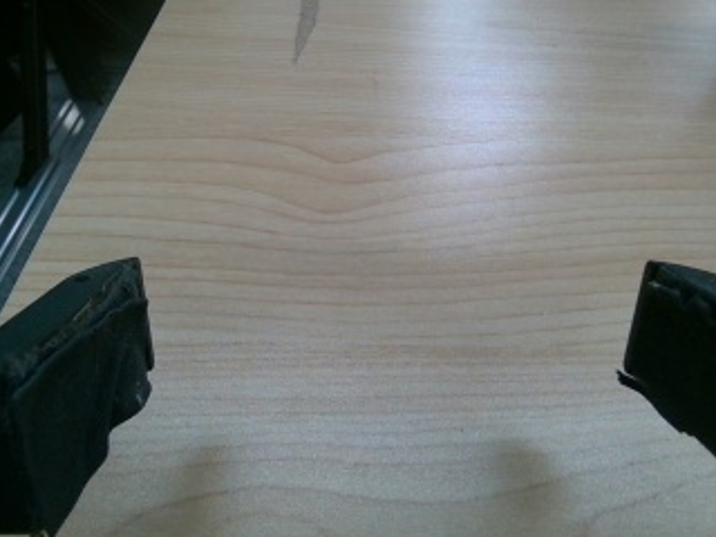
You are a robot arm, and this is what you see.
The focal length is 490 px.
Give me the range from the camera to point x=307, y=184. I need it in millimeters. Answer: 165 mm
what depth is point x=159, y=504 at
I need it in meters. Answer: 0.101 m
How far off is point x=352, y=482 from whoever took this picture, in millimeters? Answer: 107 mm
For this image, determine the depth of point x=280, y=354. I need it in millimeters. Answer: 125 mm
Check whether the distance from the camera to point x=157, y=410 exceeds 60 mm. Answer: yes
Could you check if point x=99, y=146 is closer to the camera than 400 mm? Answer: yes
